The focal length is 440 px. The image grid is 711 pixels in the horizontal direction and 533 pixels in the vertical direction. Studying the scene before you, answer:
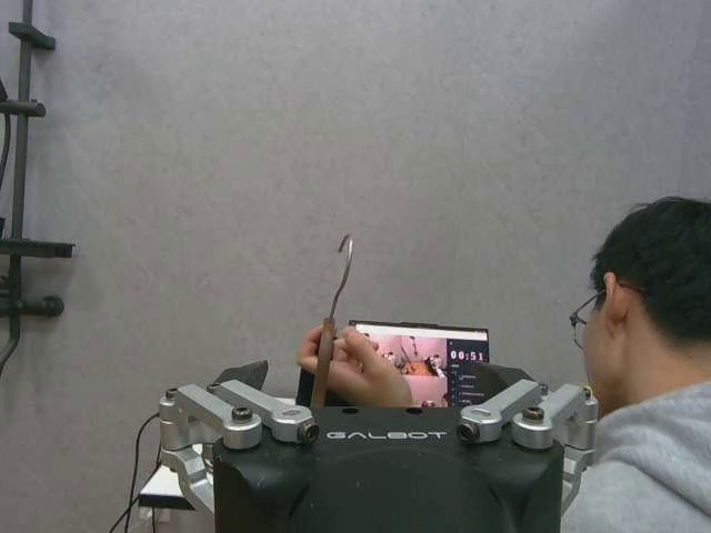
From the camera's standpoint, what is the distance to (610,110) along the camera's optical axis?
124.5cm

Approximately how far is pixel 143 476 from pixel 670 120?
1838 mm

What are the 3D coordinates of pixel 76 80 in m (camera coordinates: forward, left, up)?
(1.210, 0.773, 0.534)

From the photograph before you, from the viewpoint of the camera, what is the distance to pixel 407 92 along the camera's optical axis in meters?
1.23

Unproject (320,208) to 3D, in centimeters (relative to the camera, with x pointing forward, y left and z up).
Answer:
(124.2, 8.8, 17.7)

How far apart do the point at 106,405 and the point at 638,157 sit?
170.7 centimetres

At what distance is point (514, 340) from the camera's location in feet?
4.19

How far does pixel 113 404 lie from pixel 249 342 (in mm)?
436

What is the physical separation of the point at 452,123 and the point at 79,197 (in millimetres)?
1082

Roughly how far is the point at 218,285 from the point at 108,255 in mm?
325

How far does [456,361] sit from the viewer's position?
3.522 ft

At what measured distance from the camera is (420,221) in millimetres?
1250

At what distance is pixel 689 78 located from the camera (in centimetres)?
124.0

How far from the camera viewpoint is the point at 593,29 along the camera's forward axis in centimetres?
123.2

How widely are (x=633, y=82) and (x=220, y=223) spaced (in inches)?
49.31

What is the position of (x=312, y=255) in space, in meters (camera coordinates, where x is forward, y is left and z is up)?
(1.248, 0.110, 0.041)

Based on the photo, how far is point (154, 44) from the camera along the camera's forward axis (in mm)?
1210

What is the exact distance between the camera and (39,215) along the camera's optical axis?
4.021 feet
